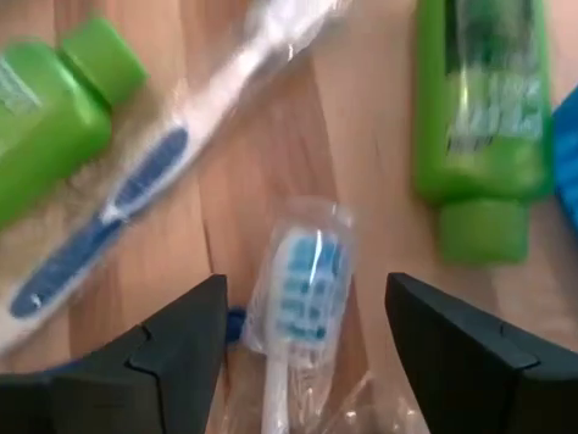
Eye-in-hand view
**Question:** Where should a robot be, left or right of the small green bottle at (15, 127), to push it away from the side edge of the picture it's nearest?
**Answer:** left

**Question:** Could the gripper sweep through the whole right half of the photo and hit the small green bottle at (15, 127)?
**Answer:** no

